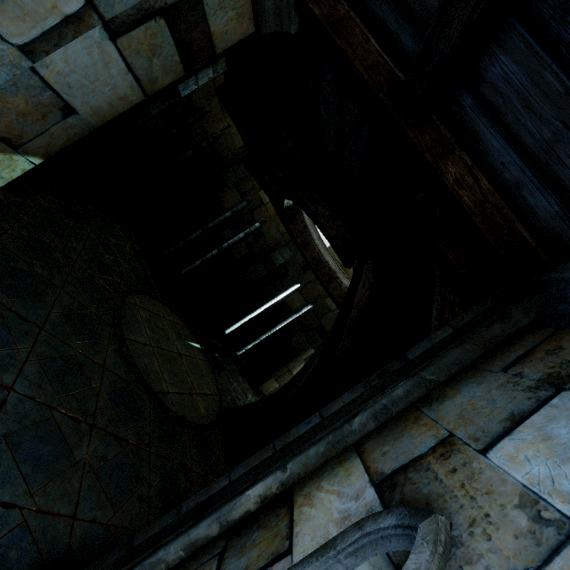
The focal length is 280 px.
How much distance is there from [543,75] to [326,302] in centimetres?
928

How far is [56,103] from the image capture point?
224 centimetres

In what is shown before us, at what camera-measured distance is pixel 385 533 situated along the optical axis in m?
1.00

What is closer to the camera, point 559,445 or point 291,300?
point 559,445

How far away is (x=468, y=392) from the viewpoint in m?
1.51

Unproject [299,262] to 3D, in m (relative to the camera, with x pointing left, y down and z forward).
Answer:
(-0.56, -0.86, 10.84)

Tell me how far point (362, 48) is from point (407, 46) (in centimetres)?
35

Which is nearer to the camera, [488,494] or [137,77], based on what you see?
[488,494]

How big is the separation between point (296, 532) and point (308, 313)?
9286 mm

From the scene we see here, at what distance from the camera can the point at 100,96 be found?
2.38 meters

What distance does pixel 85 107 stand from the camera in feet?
7.82

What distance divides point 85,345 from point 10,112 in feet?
9.56

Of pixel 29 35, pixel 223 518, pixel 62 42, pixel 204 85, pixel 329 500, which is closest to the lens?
pixel 329 500

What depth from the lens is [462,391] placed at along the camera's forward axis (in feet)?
5.07

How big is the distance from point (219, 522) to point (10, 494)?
190cm

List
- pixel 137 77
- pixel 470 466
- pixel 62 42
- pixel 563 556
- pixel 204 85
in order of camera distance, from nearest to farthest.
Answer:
pixel 563 556 → pixel 470 466 → pixel 62 42 → pixel 137 77 → pixel 204 85

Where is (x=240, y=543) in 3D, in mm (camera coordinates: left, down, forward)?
(231, 1357, 1495)

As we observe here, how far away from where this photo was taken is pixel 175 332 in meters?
6.98

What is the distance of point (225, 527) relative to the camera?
168 centimetres

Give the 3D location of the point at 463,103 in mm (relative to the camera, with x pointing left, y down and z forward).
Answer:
(-1207, -1225, 1927)

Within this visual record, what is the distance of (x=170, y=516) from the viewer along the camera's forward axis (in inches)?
75.2

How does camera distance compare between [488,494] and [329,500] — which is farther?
[329,500]

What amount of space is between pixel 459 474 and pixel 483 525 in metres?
0.23
